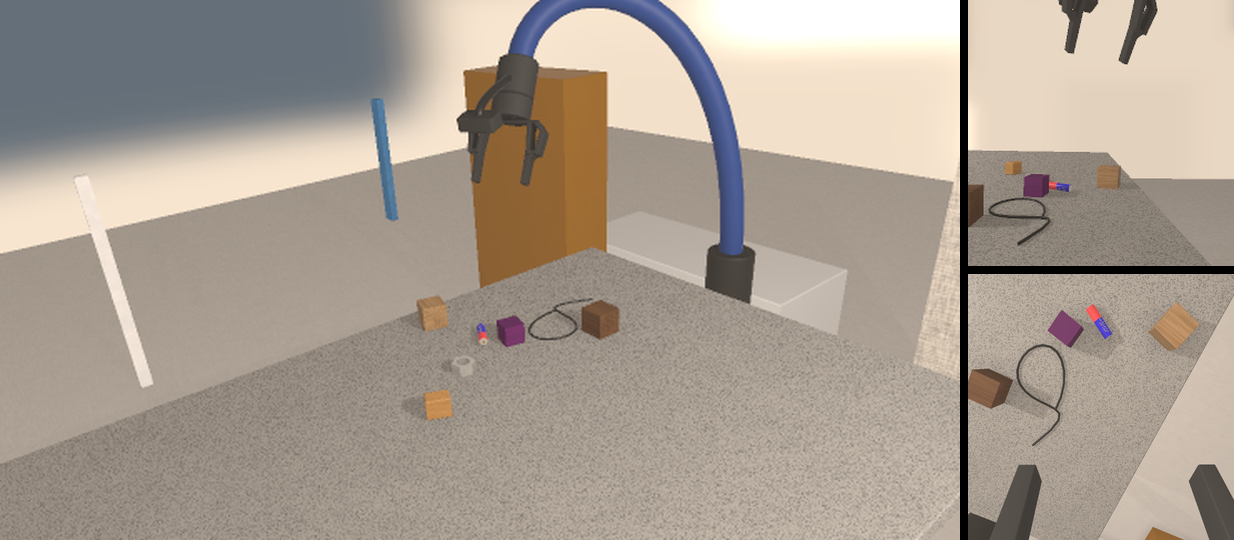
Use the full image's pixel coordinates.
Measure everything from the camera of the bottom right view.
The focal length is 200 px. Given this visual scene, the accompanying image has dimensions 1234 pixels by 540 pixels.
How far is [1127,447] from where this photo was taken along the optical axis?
355 millimetres

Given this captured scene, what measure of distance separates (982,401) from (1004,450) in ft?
0.345

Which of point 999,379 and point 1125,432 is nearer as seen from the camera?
point 999,379

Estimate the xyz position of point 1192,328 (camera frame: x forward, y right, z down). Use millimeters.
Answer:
(272, 121, -105)

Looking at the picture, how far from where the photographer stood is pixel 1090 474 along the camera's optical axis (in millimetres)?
368

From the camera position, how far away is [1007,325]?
1.033 feet

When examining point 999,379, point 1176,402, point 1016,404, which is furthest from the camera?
point 1176,402

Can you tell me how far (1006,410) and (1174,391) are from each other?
0.283 metres

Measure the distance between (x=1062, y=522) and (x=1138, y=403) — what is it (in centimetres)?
27.0

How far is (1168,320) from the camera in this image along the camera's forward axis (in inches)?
10.63

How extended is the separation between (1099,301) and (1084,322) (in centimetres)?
3.7

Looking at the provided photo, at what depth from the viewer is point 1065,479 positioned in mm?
371

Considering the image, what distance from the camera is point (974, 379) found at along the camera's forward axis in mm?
291

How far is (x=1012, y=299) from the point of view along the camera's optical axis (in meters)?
0.307

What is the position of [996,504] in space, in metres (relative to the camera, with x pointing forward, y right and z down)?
(0.385, -0.197, 0.184)

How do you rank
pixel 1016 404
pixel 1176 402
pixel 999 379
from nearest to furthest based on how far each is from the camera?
1. pixel 999 379
2. pixel 1016 404
3. pixel 1176 402

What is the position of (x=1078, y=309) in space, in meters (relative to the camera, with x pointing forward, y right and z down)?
(0.308, -0.034, -0.147)

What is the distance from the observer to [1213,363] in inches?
46.61

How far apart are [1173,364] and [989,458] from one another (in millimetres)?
356

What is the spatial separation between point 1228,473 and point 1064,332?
1475 millimetres

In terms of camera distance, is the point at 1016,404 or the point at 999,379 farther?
the point at 1016,404

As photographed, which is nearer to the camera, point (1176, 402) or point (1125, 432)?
point (1125, 432)

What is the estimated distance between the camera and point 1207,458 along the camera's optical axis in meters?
1.314
